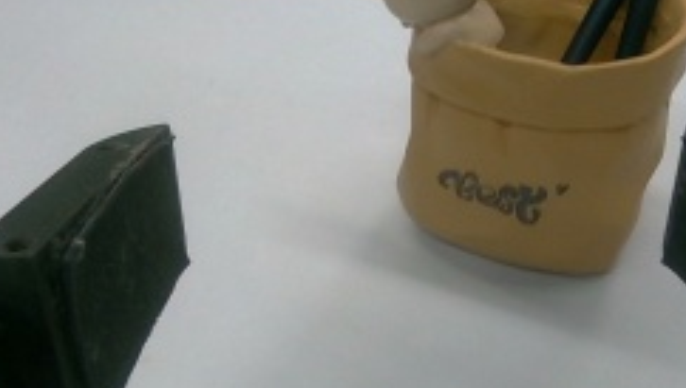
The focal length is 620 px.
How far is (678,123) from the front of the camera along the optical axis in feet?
0.794

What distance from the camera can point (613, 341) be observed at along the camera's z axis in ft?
0.559

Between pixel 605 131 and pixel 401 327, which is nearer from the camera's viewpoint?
pixel 605 131

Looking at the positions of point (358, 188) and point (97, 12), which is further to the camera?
point (97, 12)

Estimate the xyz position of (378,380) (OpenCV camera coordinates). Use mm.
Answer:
(10, 52, 174)

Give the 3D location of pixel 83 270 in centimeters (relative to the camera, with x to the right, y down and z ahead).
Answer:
(-3.0, 0.9, 7.4)

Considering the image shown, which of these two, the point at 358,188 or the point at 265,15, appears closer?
the point at 358,188

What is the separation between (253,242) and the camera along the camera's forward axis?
0.225 metres

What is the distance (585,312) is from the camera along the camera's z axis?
0.588 ft

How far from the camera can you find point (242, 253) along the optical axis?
0.728 feet

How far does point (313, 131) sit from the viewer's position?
0.903 ft

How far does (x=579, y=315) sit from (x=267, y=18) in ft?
0.884

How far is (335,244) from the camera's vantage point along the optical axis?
0.218 m

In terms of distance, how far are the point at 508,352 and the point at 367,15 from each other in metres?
0.243

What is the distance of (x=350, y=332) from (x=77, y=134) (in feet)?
0.610

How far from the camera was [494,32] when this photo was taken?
6.35 inches

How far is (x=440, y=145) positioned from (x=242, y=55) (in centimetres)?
19.3

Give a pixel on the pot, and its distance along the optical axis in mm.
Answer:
[540, 140], 159 mm
